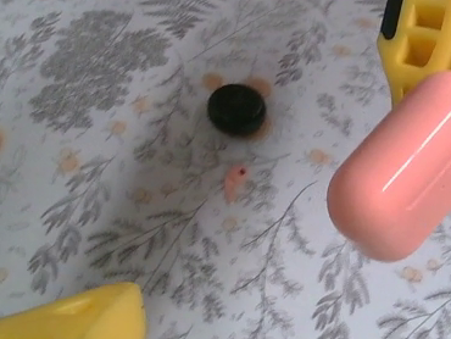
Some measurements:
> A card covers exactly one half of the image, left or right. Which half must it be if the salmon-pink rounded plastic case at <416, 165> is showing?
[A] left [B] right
A
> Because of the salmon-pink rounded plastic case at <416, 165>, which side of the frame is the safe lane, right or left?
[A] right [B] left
B
